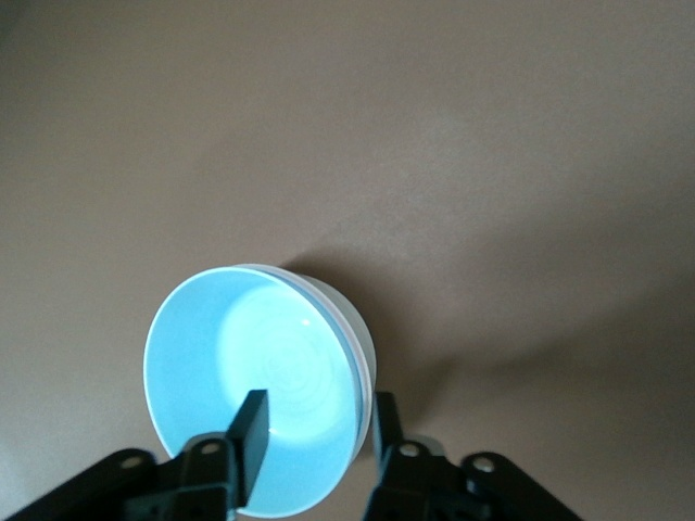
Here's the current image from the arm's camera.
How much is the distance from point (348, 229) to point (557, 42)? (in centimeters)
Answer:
~13.4 centimeters
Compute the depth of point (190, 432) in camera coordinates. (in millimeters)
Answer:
~212 millimeters
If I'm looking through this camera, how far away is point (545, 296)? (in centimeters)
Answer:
~20.2 centimeters
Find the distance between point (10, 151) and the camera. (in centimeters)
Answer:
~32.7 centimeters
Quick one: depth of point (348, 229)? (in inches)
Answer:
~9.2 inches
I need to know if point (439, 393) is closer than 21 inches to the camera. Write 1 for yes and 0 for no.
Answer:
1
